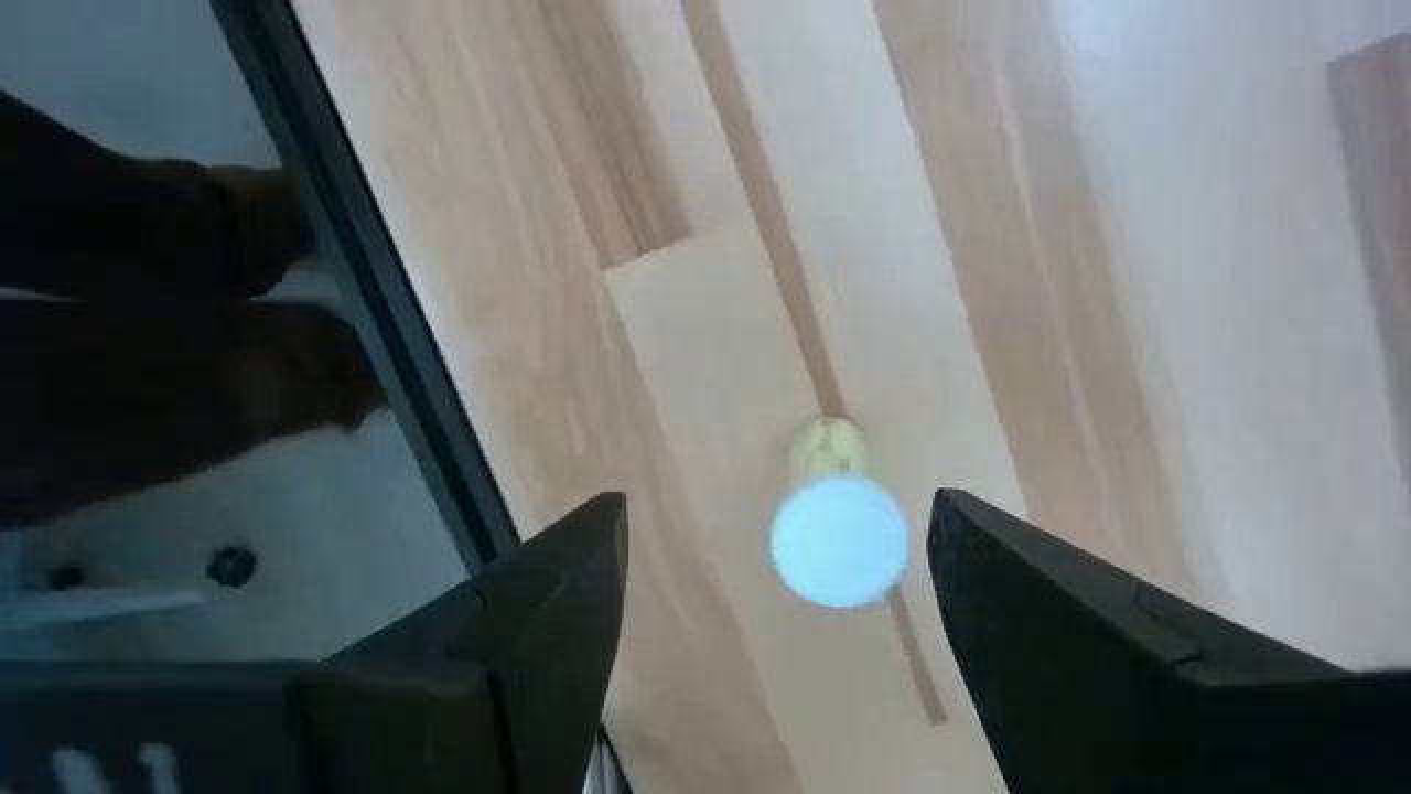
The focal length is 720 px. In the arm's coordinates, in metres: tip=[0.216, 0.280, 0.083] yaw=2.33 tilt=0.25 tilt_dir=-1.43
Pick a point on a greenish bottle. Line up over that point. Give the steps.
Greenish bottle: at (838, 537)
Where the gripper would land: (819, 401)
Gap right in the image ≈ 0.009 m
Gap up in the image ≈ -0.013 m
Image right, in the arm's axes = (cos(yaw), sin(yaw)) = (cos(2.33), sin(2.33)) = (-0.688, 0.725)
Image up, in the arm's axes = (-sin(yaw), cos(yaw)) = (-0.725, -0.688)
Move = gap right × image right + gap up × image up = 0.009 × (-0.688, 0.725) + (-0.013) × (-0.725, -0.688) = (0.003, 0.015) m
New position = tip + move = (0.216, 0.280) + (0.003, 0.015) = (0.219, 0.295) m
Distance to move = √(0.003² + 0.015²) = 0.015 m
Already lined up (within 0.02 m)? 0.015 < 0.02, so yes
